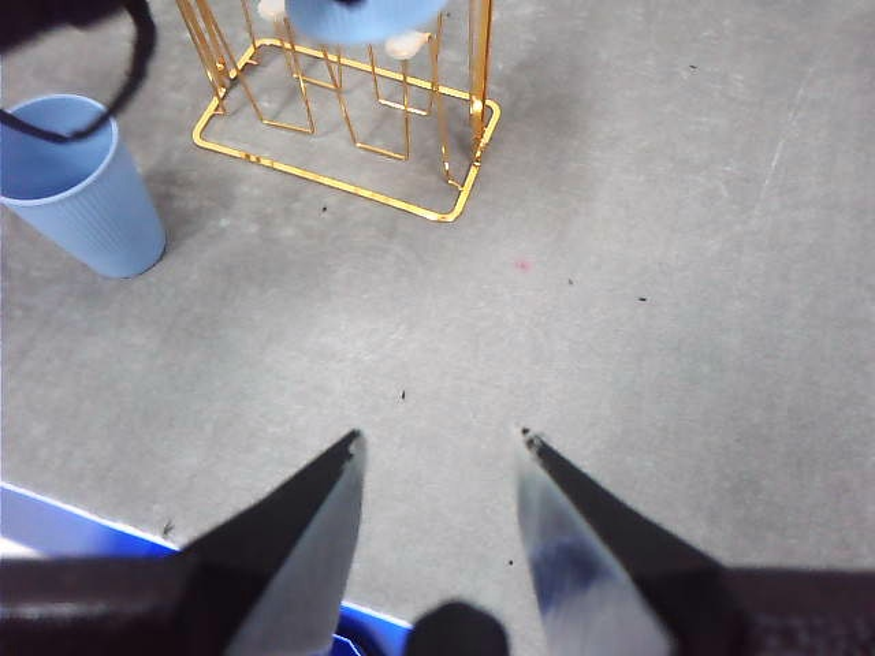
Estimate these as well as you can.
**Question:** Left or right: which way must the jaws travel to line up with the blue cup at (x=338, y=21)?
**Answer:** My answer: left.

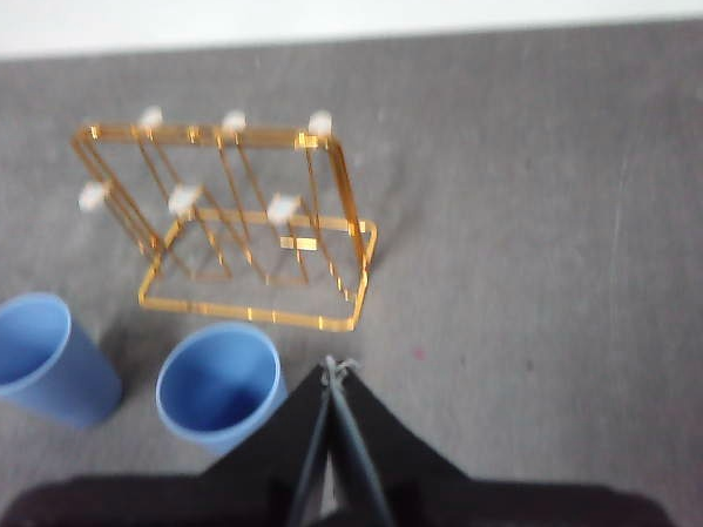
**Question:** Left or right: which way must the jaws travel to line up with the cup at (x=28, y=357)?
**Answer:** My answer: left.

